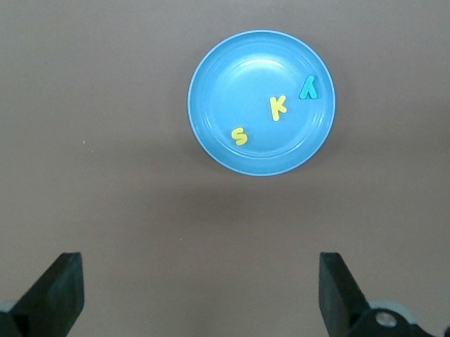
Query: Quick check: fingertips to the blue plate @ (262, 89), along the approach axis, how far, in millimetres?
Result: 396
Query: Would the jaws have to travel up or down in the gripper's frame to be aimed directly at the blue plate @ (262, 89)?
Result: up
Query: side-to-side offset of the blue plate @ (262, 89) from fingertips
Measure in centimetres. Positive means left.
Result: -5.7
